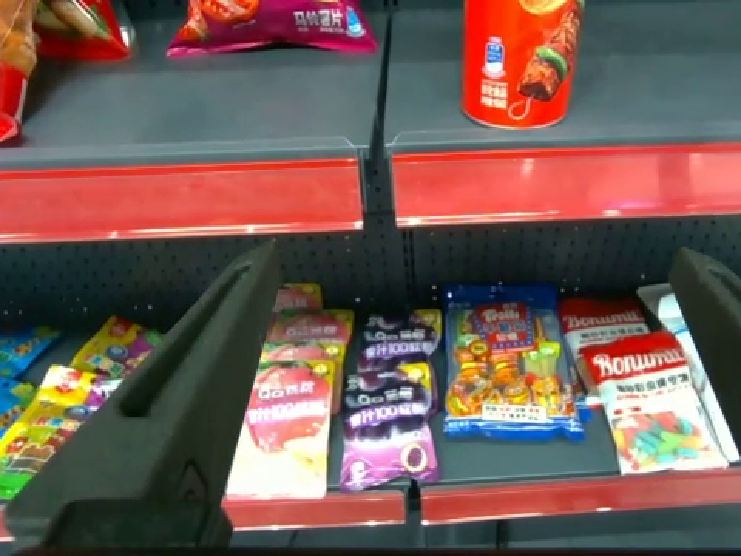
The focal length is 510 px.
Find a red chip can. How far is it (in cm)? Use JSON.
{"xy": [522, 64], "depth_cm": 27.0}
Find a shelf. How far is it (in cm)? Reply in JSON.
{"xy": [689, 85], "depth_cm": 32.7}
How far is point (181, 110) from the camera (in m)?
0.323
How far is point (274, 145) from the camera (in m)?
0.275
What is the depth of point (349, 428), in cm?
59.8
